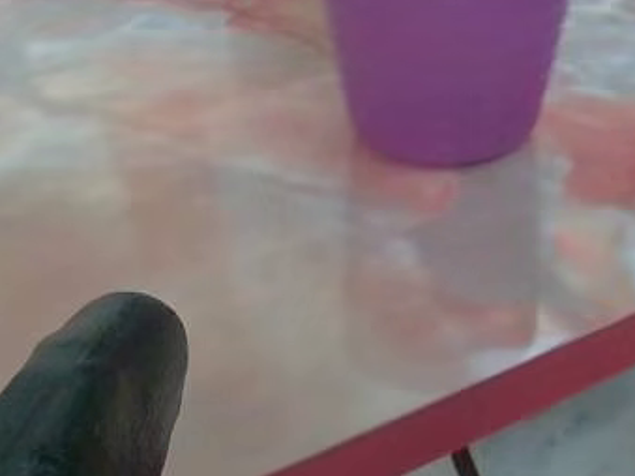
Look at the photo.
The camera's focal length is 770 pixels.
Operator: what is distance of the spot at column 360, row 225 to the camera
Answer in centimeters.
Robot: It's 18.3cm away.
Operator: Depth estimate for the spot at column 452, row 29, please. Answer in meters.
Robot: Roughly 0.192m.
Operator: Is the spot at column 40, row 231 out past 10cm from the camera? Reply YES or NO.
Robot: YES
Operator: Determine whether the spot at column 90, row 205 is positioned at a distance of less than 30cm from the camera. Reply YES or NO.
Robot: YES
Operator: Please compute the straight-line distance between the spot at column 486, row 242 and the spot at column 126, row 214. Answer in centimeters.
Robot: Approximately 8.9cm.
